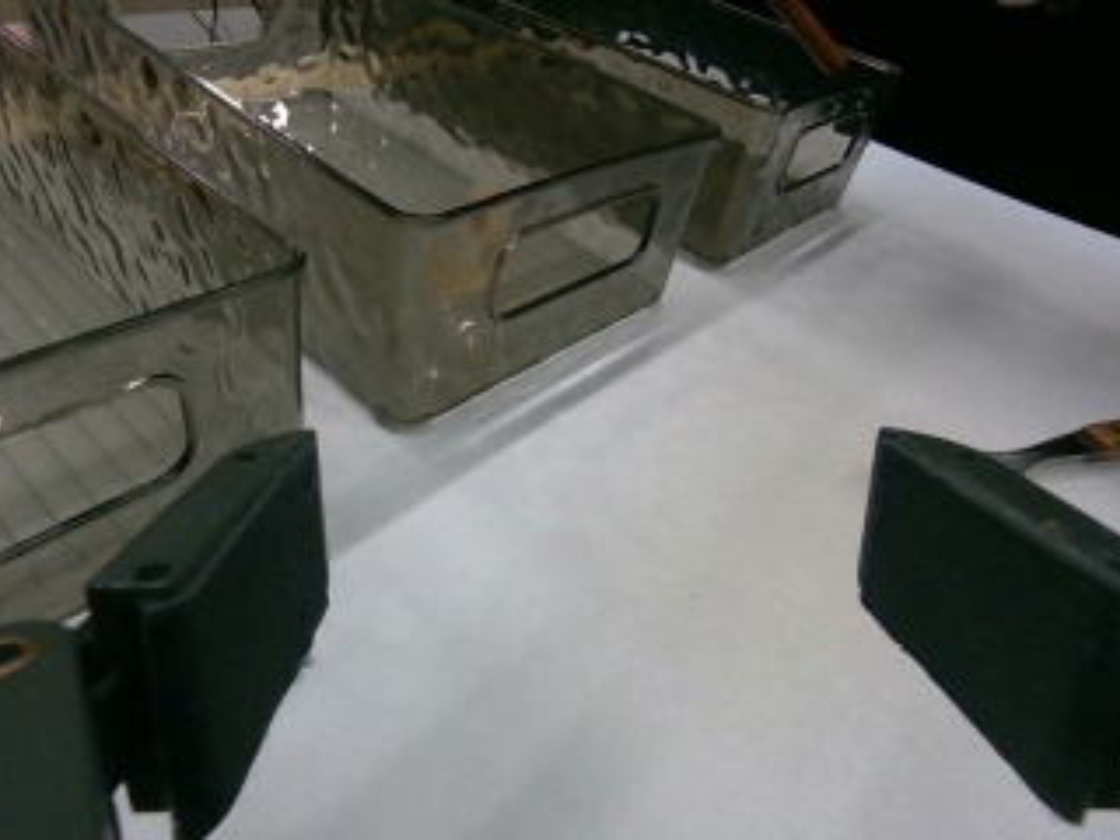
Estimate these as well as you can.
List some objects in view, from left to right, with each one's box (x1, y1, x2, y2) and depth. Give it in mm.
clear gray plastic bin: [28, 0, 714, 424]; 369 mm
clear gray plastic bin: [444, 0, 900, 262]; 336 mm

